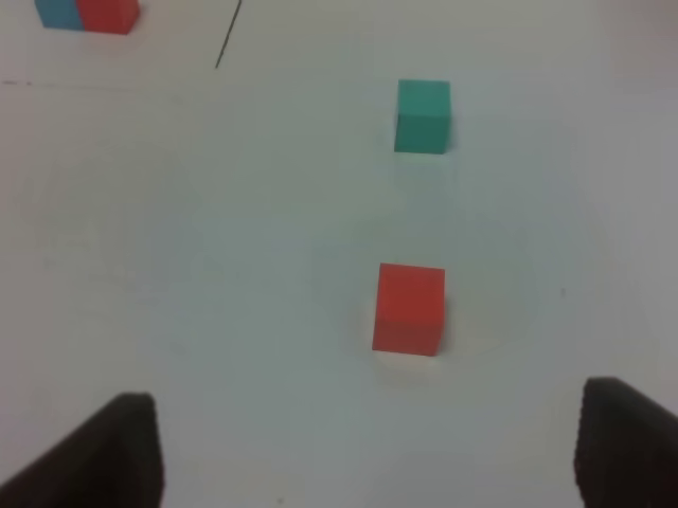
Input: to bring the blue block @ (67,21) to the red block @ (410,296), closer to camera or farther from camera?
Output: closer
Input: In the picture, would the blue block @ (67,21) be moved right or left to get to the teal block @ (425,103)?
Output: right
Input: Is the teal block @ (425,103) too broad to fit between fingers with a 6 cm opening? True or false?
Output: false
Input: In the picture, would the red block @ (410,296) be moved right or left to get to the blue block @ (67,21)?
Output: left
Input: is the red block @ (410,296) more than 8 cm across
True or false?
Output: false
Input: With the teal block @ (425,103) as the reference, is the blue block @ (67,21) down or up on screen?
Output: up
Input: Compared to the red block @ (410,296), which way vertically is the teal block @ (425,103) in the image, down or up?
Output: up
